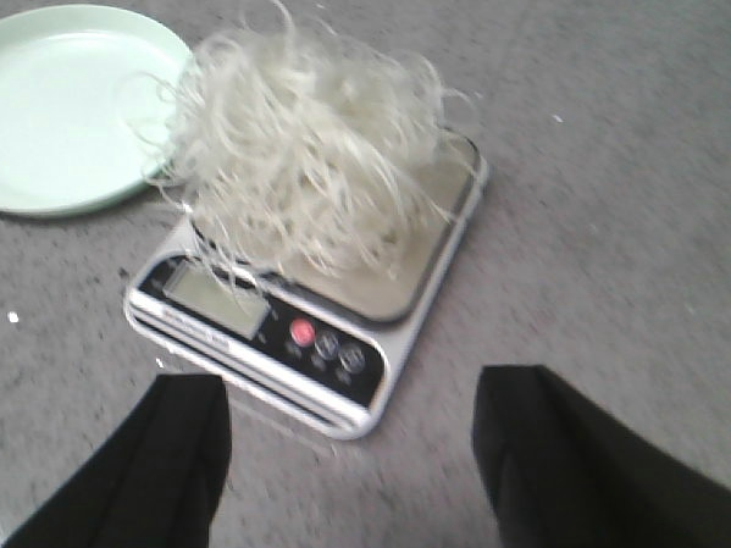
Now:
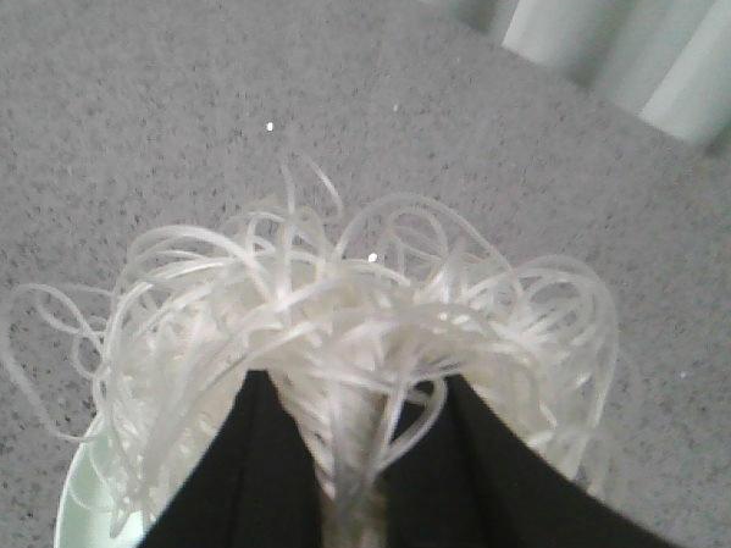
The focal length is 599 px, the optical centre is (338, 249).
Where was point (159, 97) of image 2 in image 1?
out of view
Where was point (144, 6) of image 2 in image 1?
out of view
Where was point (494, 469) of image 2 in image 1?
on the gripper
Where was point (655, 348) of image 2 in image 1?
out of view
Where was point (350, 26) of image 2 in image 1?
out of view
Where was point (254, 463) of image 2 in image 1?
on the gripper
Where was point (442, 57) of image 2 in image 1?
out of view
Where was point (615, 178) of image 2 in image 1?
out of view
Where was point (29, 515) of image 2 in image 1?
out of view
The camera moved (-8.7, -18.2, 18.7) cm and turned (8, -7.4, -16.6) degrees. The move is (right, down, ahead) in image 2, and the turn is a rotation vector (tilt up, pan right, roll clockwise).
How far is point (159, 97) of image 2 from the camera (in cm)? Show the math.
Same point in image 1: out of view, so can't triangulate
Depth ≈ 41.6 cm
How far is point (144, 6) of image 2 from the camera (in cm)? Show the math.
Same point in image 1: out of view, so can't triangulate
Depth ≈ 48.5 cm
